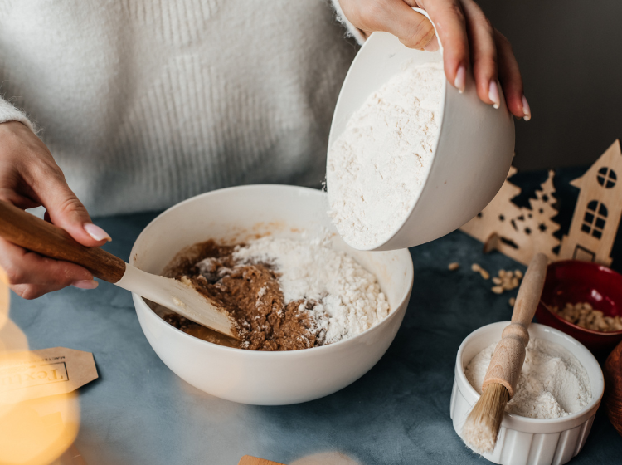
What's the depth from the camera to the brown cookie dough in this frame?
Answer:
Around 569mm
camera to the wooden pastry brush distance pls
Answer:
Around 460mm
